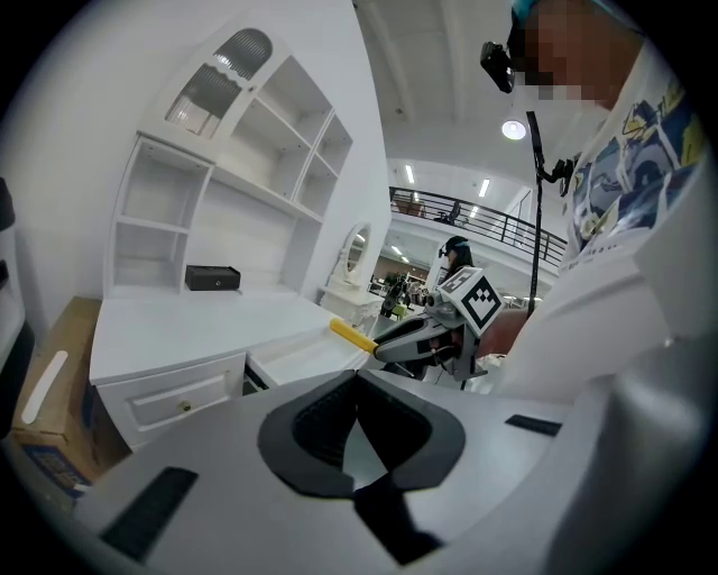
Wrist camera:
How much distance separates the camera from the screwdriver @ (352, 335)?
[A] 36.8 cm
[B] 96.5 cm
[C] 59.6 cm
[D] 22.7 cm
D
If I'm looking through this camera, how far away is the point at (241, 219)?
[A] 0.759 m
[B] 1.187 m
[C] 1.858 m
A
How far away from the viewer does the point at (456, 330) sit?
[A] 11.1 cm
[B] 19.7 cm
B
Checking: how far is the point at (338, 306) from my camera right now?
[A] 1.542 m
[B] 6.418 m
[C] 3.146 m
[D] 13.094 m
A
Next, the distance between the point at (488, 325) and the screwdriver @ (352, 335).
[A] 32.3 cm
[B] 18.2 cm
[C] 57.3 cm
B
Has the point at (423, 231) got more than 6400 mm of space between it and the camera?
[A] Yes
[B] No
B
